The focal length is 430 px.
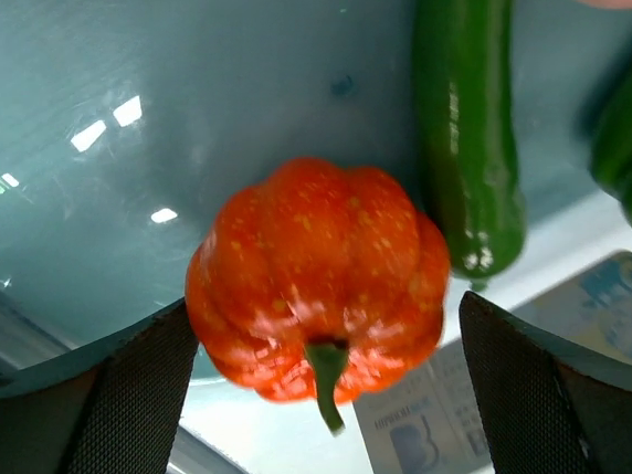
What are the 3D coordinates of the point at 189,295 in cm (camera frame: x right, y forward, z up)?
(-3.7, 12.5, -1.7)

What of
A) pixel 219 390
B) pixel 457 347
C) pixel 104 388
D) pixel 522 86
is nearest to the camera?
pixel 104 388

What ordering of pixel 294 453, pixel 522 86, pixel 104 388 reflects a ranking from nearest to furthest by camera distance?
pixel 104 388 < pixel 522 86 < pixel 294 453

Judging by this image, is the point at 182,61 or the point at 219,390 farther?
the point at 219,390

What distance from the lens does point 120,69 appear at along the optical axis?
124 mm

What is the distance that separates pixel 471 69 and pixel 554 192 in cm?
8.3

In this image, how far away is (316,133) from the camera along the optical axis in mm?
141

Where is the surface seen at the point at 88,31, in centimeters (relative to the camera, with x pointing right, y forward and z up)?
(-6.1, 11.8, 5.5)

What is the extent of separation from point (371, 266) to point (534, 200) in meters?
0.10

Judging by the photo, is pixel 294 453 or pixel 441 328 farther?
pixel 294 453

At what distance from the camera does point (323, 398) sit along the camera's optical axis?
111 mm

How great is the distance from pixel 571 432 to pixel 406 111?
0.10 m

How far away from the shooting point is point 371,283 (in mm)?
108

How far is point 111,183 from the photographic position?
0.14 metres

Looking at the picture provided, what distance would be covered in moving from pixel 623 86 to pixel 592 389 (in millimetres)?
109

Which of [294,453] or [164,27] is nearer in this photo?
[164,27]

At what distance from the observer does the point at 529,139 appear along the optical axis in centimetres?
15.1

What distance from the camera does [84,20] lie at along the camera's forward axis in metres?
0.12

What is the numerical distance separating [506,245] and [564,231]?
0.194 ft

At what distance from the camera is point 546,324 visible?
0.16 meters

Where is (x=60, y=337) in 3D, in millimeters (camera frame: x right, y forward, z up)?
(-108, 182, -42)

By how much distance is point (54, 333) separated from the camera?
18.0cm

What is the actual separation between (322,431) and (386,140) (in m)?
0.18
